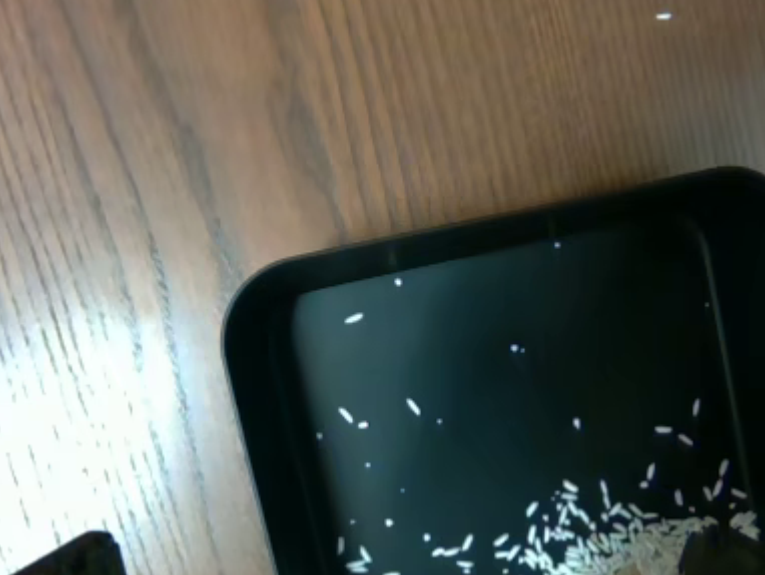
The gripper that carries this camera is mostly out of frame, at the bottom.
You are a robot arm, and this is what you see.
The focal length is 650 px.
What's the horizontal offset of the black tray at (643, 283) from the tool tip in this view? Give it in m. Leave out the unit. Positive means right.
0.092

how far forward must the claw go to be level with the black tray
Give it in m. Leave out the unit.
0.158

